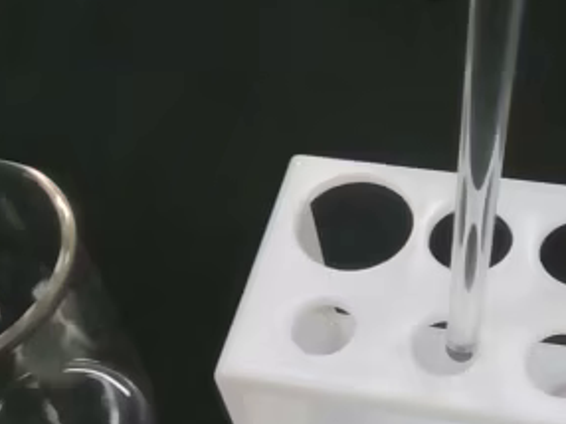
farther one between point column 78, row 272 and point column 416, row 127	point column 416, row 127
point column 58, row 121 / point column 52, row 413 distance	16.6 cm
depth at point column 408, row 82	45.9 cm
